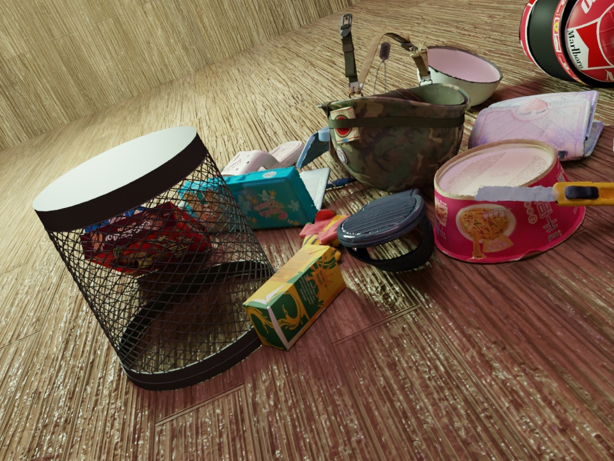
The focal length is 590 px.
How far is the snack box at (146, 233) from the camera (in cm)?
86.2
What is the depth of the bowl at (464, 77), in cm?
106.1
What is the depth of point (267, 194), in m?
0.90
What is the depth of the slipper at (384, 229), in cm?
69.7
